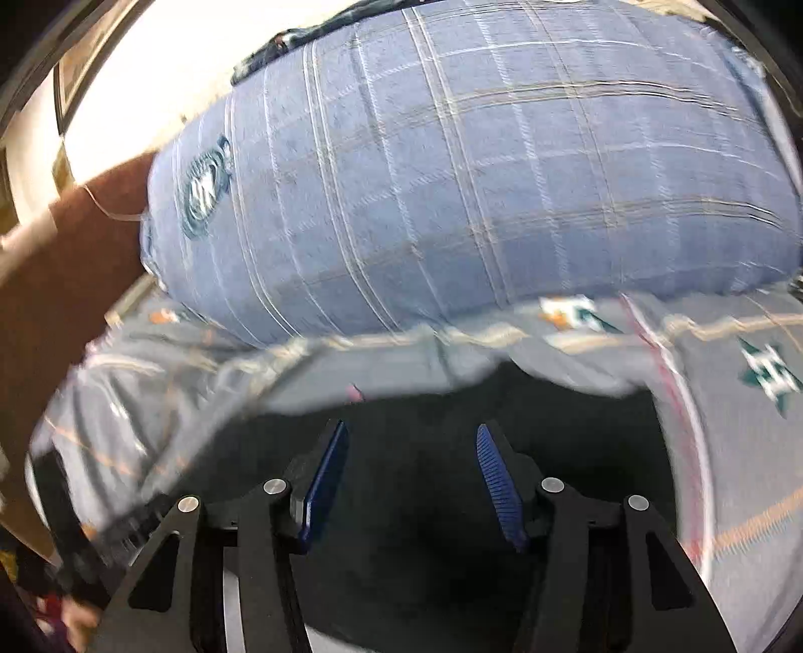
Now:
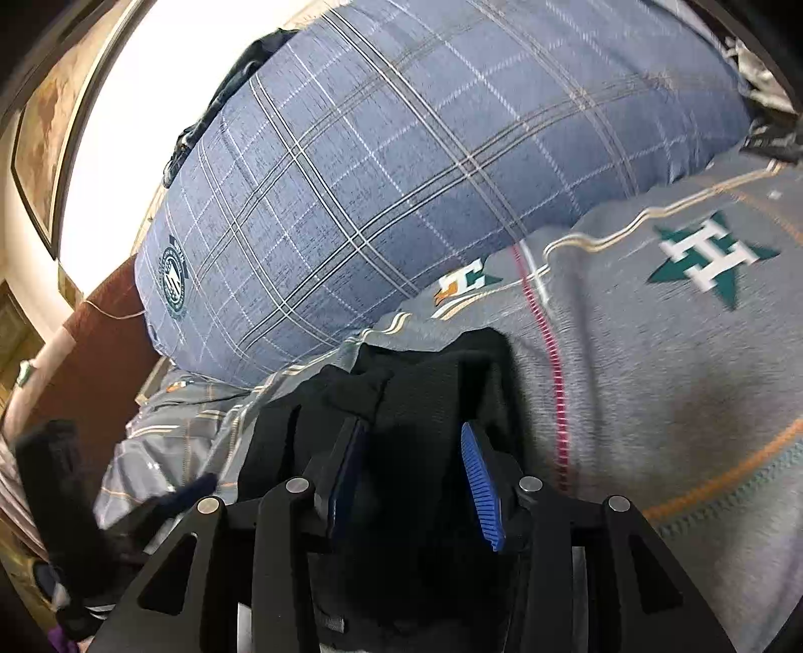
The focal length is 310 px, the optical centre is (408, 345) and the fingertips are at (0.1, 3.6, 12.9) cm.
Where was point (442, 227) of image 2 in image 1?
[568, 258]
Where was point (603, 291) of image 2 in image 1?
[708, 376]
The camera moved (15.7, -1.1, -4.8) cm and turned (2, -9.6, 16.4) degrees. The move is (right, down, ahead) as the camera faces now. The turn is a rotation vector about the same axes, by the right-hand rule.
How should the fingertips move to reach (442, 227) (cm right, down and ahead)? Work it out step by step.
Match in image 1: (568, 258)
Lens distortion: too large to triangulate
Depth by eye ≈ 32.7 cm
Right of the camera ≈ 3.8 cm
Down from the camera ≈ -13.1 cm
From the fingertips = (right, down, depth) - fingertips = (3.8, -13.1, 32.7) - (0.1, 3.6, 12.9) = (3.7, -16.7, 19.8) cm
Between the fingers? no
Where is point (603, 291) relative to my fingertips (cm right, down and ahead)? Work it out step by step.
Match in image 1: (708, 376)
Lens distortion: too large to triangulate
Depth by eye ≈ 17.0 cm
Right of the camera ≈ 12.6 cm
Down from the camera ≈ -3.5 cm
From the fingertips = (right, down, depth) - fingertips = (12.6, -3.5, 17.0) - (0.1, 3.6, 12.9) = (12.5, -7.1, 4.1) cm
Between the fingers? no
